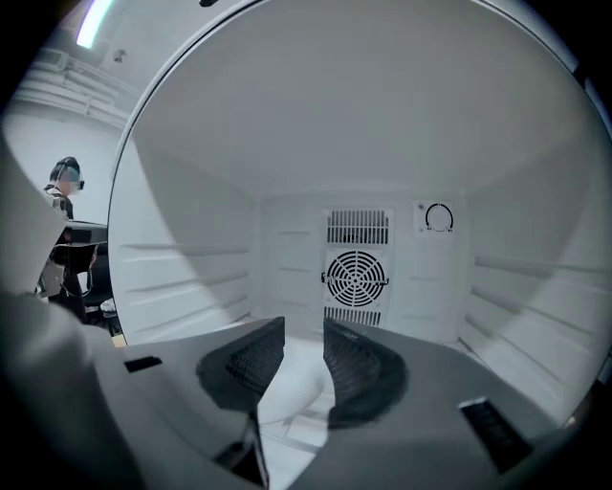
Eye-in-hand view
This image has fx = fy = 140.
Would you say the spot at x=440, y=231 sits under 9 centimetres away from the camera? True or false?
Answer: false
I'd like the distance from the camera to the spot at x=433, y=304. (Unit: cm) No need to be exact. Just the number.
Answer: 16
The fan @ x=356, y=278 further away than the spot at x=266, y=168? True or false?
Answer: true
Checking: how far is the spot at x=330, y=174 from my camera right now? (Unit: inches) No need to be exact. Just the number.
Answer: 7
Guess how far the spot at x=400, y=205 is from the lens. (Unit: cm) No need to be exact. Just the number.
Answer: 18
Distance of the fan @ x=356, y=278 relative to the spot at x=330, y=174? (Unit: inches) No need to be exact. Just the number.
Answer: 6
